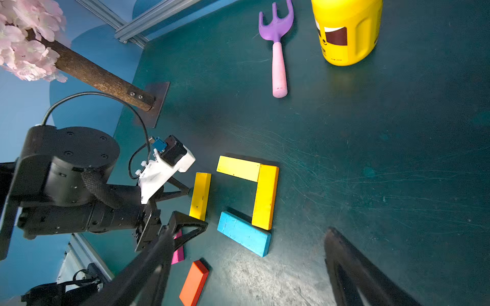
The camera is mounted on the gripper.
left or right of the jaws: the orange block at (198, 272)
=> Left
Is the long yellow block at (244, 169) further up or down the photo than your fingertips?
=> Up
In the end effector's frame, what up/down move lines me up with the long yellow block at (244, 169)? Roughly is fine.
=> Down 0.08 m
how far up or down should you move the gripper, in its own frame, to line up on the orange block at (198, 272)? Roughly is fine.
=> Down 0.22 m
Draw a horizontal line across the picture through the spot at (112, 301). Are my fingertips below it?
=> No
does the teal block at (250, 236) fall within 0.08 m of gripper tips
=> No
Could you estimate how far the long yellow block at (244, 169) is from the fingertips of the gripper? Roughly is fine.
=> 0.21 m
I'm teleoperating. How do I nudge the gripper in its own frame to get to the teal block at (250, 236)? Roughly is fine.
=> Right 0.01 m; down 0.14 m; forward 0.11 m
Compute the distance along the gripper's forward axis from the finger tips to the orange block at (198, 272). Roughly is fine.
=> 0.11 m
